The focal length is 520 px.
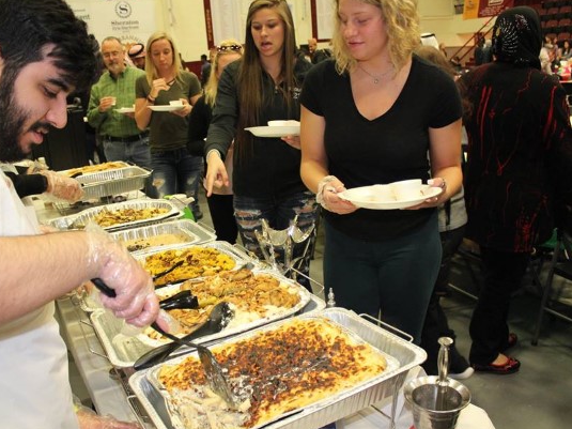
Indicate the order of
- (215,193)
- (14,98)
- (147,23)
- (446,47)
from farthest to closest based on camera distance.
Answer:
(446,47) → (147,23) → (215,193) → (14,98)

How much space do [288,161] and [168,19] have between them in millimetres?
6853

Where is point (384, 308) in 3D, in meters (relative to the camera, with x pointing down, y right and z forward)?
(0.29, 0.31, 1.63)

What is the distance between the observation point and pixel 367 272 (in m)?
1.57

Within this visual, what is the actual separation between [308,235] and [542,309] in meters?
1.48

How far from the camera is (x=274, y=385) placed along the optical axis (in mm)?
1046

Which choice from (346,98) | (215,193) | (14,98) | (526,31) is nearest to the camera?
(14,98)

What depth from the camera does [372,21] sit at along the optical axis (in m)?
1.46

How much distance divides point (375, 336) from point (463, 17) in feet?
40.8

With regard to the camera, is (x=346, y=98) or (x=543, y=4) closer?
(x=346, y=98)

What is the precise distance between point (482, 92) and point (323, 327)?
1.40 metres

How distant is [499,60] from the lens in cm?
215

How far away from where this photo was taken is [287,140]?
1.91 m

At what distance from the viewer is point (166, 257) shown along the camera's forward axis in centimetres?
179

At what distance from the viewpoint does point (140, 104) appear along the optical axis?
3509 mm

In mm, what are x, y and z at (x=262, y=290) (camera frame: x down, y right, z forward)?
(216, -67, 1472)

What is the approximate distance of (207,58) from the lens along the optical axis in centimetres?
819

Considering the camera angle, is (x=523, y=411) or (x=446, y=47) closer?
(x=523, y=411)

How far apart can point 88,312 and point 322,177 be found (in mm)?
783

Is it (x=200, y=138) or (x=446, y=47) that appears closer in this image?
(x=200, y=138)

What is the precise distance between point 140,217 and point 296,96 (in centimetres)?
86

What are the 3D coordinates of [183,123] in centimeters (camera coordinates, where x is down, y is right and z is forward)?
(-63, -71, 356)

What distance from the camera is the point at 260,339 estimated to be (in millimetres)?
1222
